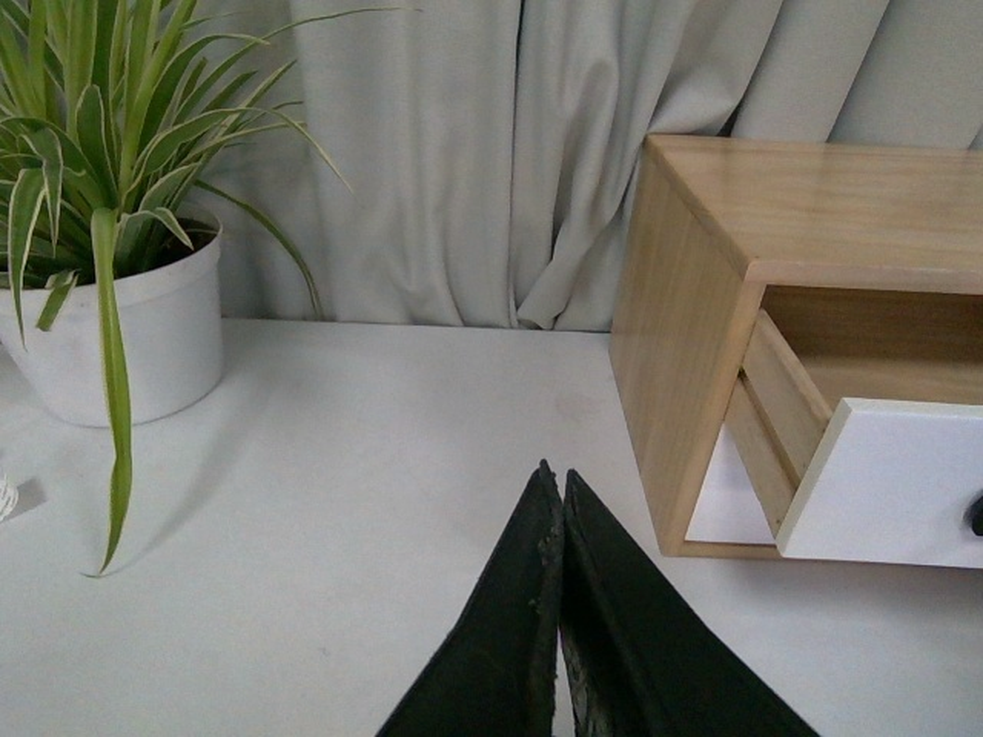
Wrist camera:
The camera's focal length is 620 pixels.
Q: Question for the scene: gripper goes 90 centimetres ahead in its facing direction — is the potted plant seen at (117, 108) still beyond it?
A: No.
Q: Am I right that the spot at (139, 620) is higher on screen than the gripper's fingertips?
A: No.
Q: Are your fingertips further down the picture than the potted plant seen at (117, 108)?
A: Yes.
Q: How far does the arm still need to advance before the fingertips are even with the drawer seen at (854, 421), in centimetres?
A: 9.7
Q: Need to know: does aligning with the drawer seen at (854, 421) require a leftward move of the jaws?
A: No.
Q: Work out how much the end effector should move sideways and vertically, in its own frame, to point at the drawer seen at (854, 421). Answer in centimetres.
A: 11.7 right, then 5.3 down
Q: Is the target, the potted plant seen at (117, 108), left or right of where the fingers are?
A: left
